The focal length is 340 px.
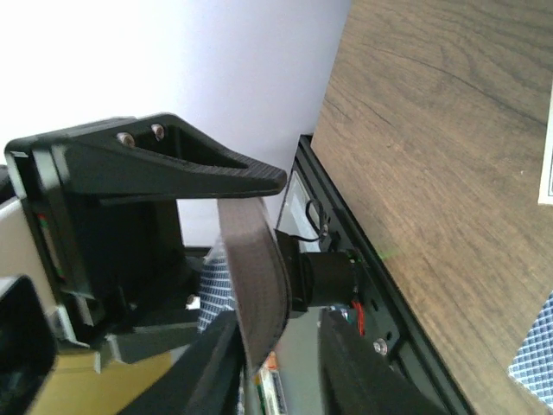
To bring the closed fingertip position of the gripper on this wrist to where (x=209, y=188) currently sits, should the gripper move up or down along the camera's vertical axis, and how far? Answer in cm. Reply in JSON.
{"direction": "up", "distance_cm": 4.1}

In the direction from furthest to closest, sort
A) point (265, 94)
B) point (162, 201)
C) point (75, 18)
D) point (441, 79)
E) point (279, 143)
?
1. point (279, 143)
2. point (265, 94)
3. point (75, 18)
4. point (441, 79)
5. point (162, 201)

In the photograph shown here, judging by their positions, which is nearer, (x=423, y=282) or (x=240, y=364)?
(x=240, y=364)

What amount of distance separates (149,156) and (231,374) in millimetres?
81

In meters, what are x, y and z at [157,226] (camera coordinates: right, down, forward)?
(-0.059, 0.009, 0.168)

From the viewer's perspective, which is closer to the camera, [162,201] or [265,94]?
[162,201]

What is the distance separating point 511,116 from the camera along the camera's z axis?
0.22 metres

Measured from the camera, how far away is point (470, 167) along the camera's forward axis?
0.827ft

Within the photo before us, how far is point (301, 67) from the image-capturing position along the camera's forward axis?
0.54m

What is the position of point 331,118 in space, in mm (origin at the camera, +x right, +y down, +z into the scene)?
(82, -130, 491)

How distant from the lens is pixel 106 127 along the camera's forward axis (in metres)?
0.14

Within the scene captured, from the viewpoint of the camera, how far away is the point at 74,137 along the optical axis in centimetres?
11.9

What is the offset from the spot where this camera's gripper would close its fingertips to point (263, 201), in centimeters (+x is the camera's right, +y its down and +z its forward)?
(-0.6, -3.6, 2.9)

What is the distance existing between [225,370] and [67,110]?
1.856 feet

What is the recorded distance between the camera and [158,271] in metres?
0.17

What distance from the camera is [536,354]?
0.19 meters

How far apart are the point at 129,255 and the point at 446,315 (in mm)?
243

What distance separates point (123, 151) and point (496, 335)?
25.3 centimetres

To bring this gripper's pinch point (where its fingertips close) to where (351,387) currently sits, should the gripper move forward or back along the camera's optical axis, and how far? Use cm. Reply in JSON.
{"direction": "back", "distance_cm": 4.0}

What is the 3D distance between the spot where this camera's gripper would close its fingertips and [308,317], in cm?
47.1

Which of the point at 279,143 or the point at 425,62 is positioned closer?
the point at 425,62

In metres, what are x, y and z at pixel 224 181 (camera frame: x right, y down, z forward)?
(-0.018, -0.009, 0.122)

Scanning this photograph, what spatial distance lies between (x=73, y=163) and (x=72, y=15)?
0.44m

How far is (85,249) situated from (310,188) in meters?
0.45

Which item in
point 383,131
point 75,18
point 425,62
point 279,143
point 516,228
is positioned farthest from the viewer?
point 279,143

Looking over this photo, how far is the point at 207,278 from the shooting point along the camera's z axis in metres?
0.14

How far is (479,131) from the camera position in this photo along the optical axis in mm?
245
